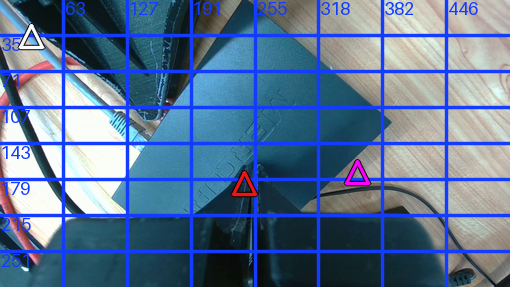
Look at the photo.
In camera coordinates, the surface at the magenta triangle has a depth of 165 mm.
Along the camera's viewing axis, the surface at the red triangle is 115 mm out.
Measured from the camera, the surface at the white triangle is 176 mm away.
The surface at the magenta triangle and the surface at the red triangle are 87 mm apart.
